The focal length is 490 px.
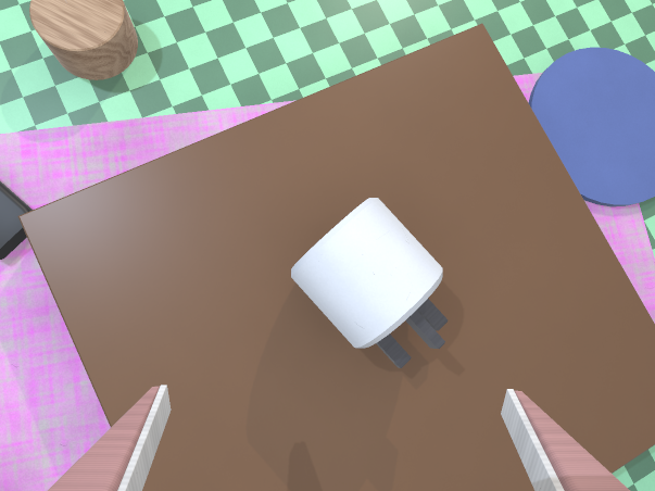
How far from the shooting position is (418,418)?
208 millimetres

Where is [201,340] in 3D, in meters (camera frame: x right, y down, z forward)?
(-0.052, 0.039, 0.201)

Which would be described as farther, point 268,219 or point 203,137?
point 203,137

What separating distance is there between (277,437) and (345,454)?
0.096 ft

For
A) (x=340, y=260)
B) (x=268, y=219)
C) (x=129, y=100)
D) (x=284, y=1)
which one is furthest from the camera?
(x=284, y=1)

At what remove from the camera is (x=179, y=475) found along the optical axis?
0.628ft

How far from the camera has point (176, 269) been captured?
20.5cm

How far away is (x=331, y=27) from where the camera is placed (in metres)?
0.264

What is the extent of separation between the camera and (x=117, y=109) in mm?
240

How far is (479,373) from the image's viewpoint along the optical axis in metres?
0.215

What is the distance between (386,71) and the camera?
0.234 m

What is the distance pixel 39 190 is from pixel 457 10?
0.789ft

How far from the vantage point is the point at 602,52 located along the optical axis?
0.279m

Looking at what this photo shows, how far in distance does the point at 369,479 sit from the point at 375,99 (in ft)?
0.552

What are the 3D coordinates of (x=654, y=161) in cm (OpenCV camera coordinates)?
(18.1, -4.7, 27.2)

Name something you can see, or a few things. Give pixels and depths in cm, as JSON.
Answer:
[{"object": "box", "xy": [277, 366], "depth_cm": 20.4}, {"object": "plug", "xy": [374, 280], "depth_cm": 17.0}, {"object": "coaster", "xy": [606, 124], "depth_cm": 27.2}, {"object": "cylinder", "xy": [85, 27], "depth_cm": 21.7}]

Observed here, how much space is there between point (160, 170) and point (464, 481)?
0.186 m

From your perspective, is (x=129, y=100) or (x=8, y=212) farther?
(x=129, y=100)
